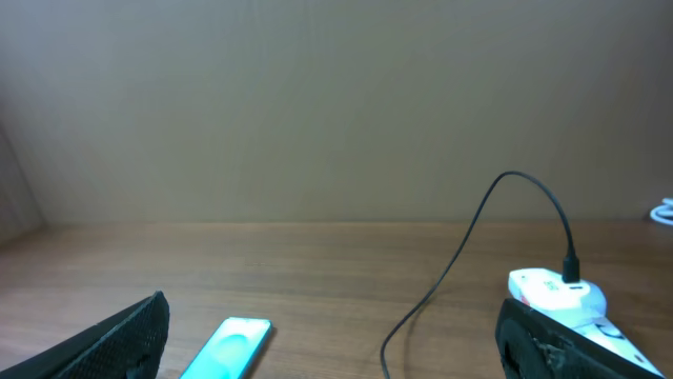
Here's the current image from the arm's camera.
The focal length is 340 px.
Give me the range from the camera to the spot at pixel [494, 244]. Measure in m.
0.534 m.
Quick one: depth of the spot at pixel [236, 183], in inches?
28.8 in.
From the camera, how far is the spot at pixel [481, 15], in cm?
51.4 cm.
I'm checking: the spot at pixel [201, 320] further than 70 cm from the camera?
No.
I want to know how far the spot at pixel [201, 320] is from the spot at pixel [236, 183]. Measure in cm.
33.7 cm.
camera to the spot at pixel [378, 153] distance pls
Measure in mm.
631 mm.
